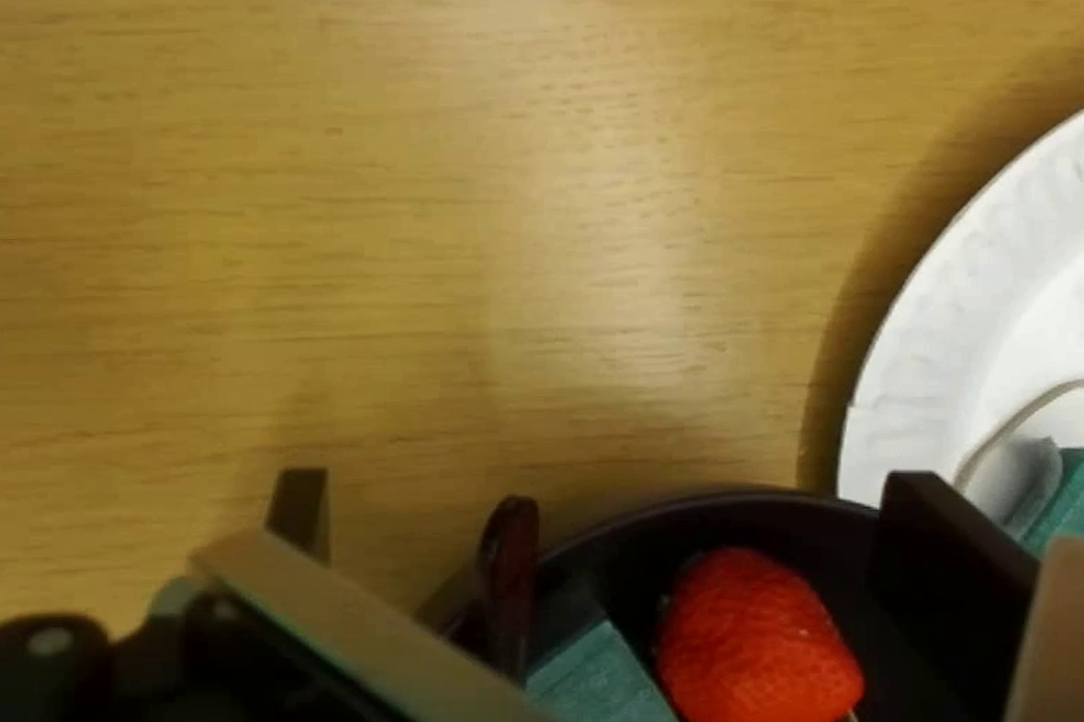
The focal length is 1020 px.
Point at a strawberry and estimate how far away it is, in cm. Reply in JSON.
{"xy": [760, 675], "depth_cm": 22.7}
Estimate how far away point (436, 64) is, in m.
0.239
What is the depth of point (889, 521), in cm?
15.8
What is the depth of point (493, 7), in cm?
23.9
